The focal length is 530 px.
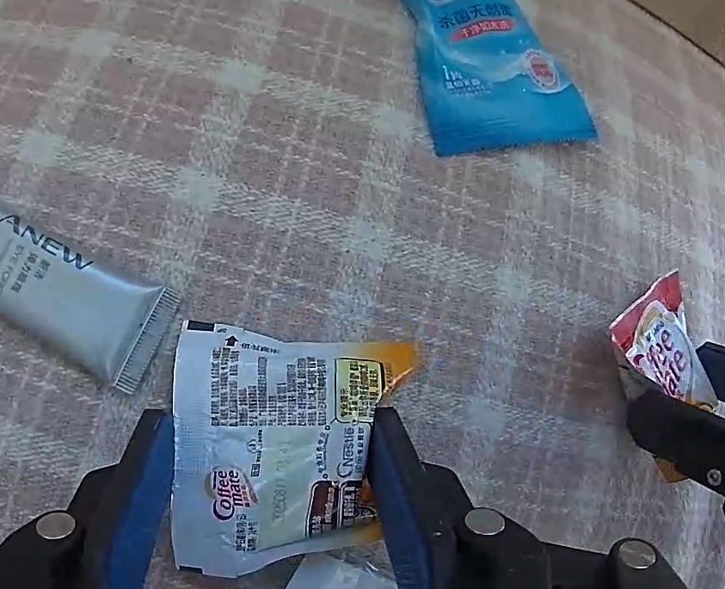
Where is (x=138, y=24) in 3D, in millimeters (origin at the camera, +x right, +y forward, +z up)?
(-60, 125, 77)

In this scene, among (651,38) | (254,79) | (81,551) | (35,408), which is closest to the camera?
(81,551)

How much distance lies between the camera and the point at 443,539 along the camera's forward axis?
0.262 feet

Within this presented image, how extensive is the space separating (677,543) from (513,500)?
0.072m

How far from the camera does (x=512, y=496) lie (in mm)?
125

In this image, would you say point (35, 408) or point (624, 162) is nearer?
point (35, 408)

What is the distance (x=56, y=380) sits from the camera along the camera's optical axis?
0.103 metres

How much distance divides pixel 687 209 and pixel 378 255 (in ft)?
0.397

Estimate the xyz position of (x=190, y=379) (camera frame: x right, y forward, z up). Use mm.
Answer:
(-36, 108, -18)

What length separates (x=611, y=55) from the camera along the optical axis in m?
0.171

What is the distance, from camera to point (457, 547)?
0.256 ft

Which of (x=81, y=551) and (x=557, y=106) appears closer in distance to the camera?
(x=81, y=551)

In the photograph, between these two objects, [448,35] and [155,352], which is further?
[448,35]

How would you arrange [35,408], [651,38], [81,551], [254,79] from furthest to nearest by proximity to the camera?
[651,38]
[254,79]
[35,408]
[81,551]

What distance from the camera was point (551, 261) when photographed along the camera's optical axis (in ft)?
0.464

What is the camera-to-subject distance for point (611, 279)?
14.6 centimetres

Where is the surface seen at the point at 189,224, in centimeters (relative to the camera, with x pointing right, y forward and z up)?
(-4.0, 11.8, 1.6)

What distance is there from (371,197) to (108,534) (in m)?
0.096

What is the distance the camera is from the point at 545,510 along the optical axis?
127mm

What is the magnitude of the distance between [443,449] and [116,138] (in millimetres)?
110

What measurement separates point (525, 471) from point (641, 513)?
4.8cm

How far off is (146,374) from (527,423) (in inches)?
3.69

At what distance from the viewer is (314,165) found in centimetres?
12.9
